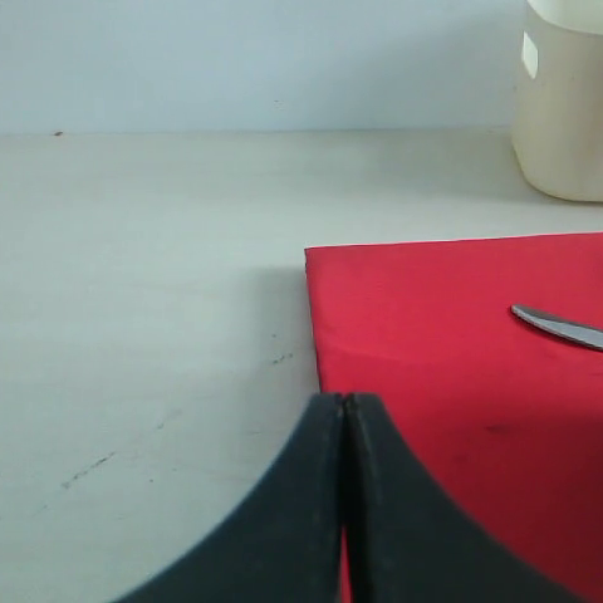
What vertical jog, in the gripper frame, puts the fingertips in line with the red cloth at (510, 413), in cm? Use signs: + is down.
11.0
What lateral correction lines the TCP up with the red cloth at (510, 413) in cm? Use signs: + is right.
8.6
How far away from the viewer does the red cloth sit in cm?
32.3
